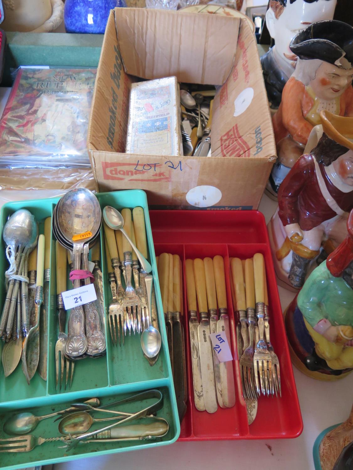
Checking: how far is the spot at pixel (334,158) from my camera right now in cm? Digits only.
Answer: 42.6
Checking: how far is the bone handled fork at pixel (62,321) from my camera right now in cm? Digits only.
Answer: 48.6
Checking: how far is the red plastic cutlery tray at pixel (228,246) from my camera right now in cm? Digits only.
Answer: 57.9
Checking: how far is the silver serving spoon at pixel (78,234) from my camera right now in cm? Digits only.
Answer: 52.3
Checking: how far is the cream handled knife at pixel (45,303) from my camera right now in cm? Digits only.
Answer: 50.0
